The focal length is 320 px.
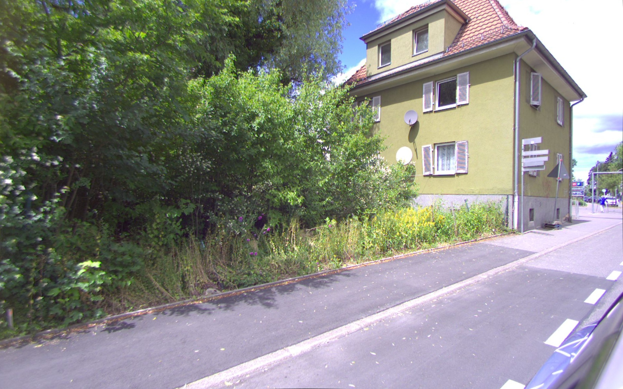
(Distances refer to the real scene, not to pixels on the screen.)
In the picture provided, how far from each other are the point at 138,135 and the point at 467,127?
1254cm

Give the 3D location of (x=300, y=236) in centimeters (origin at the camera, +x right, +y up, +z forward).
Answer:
(-13, -88, 640)

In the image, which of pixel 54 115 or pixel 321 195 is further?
pixel 321 195

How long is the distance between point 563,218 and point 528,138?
294 inches

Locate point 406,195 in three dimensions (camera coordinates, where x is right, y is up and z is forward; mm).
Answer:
(3716, -174, 12123)

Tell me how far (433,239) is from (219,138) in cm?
611

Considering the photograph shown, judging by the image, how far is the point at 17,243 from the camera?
10.3ft

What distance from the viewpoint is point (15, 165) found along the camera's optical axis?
131 inches

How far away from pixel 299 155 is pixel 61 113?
4.33 metres

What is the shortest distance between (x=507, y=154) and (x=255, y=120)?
10.3 metres

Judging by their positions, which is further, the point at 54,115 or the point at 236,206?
the point at 236,206

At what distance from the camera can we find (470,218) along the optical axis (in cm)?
1042

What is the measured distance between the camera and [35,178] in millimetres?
3639

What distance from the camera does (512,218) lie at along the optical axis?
467 inches

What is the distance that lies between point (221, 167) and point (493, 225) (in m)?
9.60

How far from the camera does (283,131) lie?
6.53 meters

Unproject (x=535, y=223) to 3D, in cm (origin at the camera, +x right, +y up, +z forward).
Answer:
(946, -131, 1335)

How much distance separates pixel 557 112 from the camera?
15.6 m

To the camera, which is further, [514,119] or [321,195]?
[514,119]

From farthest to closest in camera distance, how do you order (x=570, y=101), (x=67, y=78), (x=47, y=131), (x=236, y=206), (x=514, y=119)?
(x=570, y=101), (x=514, y=119), (x=236, y=206), (x=47, y=131), (x=67, y=78)

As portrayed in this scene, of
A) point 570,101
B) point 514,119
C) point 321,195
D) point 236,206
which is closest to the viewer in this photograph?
point 236,206

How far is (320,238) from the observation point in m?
6.30

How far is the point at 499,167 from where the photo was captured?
1222 cm
